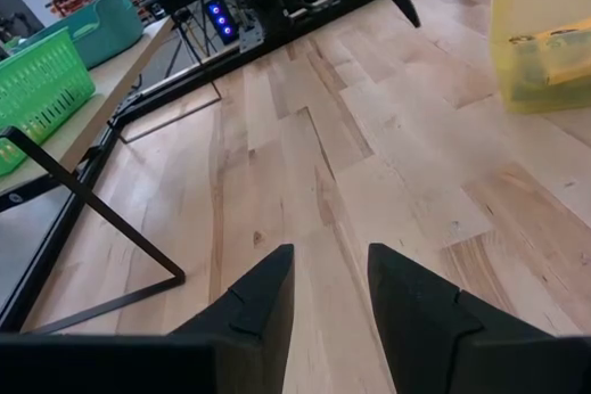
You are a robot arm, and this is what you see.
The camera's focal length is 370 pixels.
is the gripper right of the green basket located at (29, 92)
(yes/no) Yes
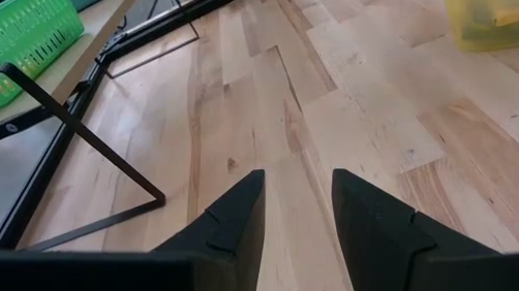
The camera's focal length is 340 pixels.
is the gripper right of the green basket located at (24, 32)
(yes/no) Yes
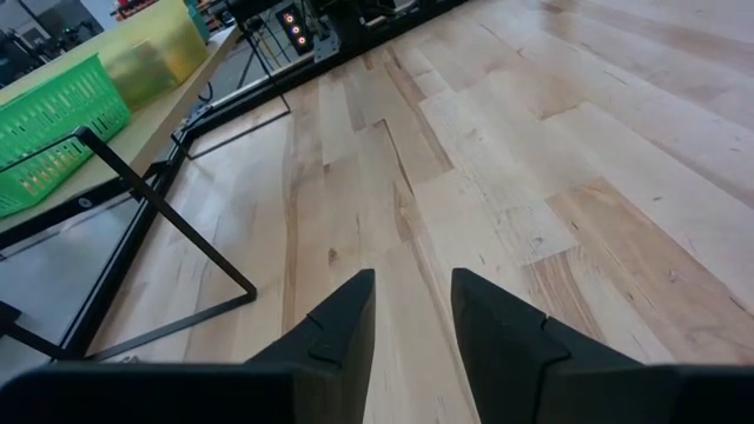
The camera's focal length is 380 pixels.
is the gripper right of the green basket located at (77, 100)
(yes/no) Yes
